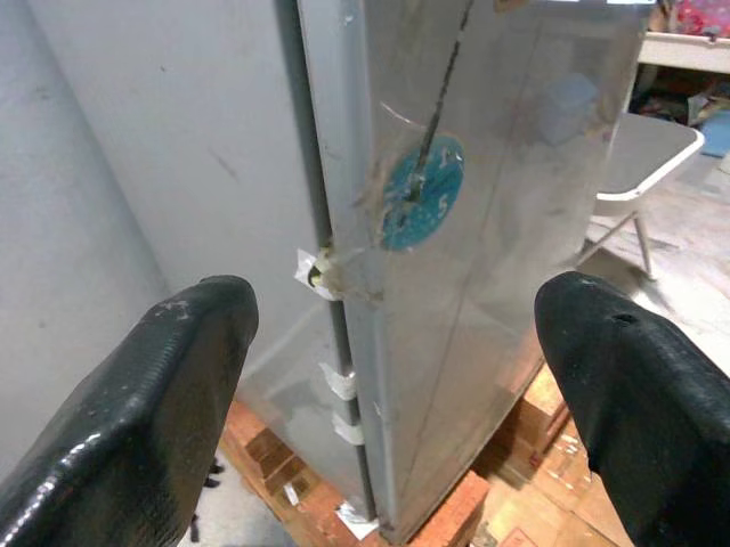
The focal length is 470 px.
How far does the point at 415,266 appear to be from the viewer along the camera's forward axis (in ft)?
0.95

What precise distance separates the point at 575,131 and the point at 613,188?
0.46m

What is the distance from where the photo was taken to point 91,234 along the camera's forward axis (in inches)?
24.26

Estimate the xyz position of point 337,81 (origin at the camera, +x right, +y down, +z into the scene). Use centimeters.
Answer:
(-1.3, -8.1, 19.5)

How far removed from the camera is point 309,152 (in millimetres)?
238

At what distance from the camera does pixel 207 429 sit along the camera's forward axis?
0.07m

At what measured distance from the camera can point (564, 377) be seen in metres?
0.09

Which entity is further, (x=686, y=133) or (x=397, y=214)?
(x=686, y=133)

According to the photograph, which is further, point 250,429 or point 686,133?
point 686,133

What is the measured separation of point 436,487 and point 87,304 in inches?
21.04

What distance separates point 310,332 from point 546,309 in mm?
281

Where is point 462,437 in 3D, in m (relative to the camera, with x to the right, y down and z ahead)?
(0.117, 0.201, 0.568)

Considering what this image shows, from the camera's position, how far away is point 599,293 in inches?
3.40

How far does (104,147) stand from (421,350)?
418mm

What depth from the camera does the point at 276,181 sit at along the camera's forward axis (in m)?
0.27

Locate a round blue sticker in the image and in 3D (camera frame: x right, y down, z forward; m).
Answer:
(421,192), at (0.030, -0.045, 0.258)

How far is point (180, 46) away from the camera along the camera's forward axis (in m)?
0.27
